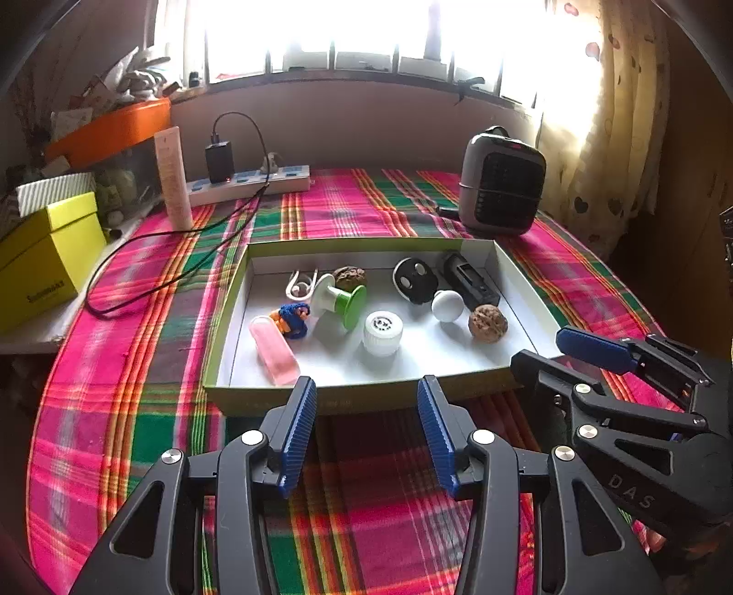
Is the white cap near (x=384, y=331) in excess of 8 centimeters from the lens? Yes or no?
yes
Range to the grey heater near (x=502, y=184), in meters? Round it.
approx. 0.30 meters
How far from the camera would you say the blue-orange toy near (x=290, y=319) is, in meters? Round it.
approx. 0.19 meters
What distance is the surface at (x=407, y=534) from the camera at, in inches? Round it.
approx. 4 inches
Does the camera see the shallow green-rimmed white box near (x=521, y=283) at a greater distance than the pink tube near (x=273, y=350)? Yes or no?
yes
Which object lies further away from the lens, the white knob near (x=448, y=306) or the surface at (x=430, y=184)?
the surface at (x=430, y=184)
